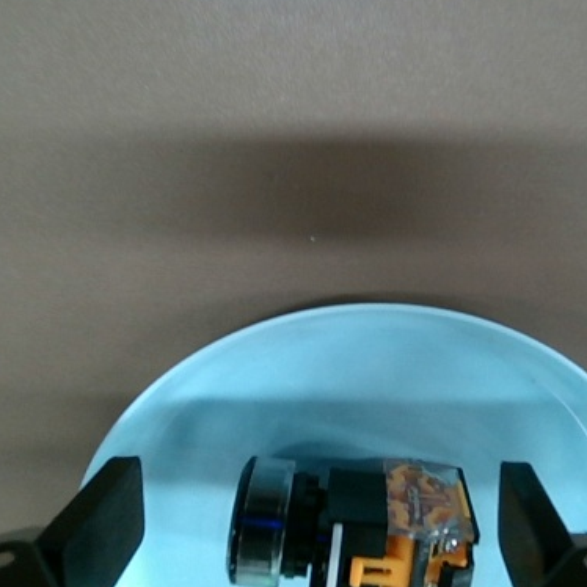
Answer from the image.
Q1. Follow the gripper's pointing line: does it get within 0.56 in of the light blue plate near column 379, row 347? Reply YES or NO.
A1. NO.

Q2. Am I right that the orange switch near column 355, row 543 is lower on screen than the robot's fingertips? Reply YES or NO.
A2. YES.

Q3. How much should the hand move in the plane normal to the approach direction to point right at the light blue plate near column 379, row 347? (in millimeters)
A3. Move the gripper 15 mm to the right and 31 mm up.

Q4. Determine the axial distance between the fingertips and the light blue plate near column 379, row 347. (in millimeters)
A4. Estimated 19 mm.

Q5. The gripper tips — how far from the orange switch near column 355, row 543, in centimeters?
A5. roughly 2 cm

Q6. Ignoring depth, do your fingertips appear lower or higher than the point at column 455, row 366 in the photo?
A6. The fingertips are lower in the photo.

